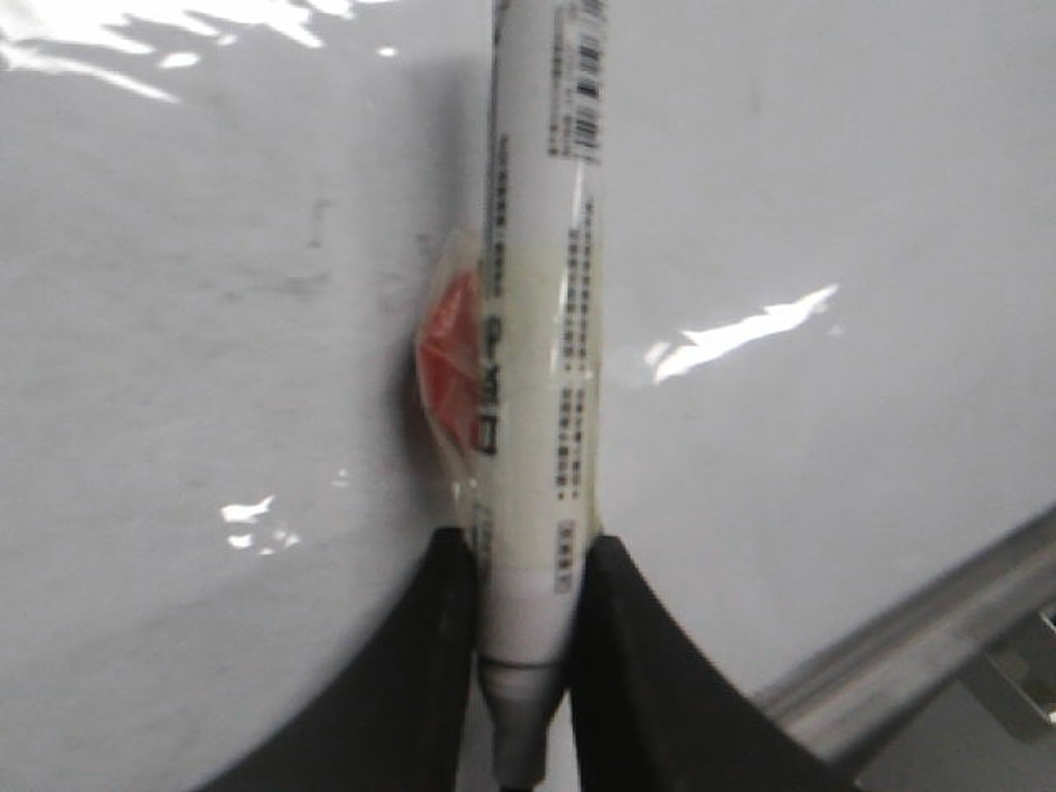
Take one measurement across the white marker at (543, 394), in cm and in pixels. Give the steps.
Real span ≈ 1.5 cm
Edge pixels: (483, 393), (597, 395)
Apparent span = √((597 - 483)² + (395 - 393)²) = 114 px
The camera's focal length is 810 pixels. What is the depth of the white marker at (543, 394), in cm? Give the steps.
Distance = focal length × real span / apparent span = 810 × 1.5 / 114 = 10.7 cm
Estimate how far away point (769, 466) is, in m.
0.16
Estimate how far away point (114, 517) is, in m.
0.11
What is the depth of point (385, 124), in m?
0.13
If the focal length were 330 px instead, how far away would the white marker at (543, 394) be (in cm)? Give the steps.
Distance = focal length × real span / apparent span = 330 × 1.5 / 114 = 4.3 cm
